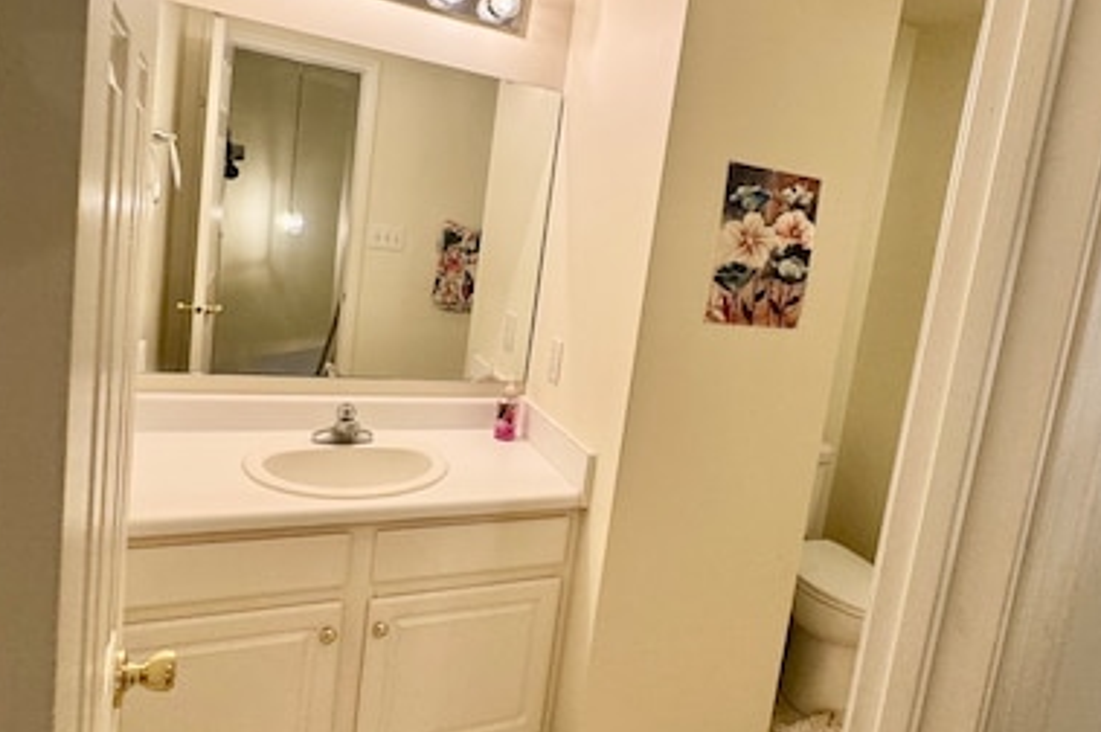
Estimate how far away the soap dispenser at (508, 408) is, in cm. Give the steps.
Opposite edges: (511, 383), (504, 441)
Physical size ~ 17.6 cm
Size in pixels = sqrt((511 - 504)**2 + (441 - 383)**2) = 58 px
Focal length ~ 730 px
Distance from the camera = focal length * physical size / size in pixels = 730 * 17.6 / 58 = 221.5 cm
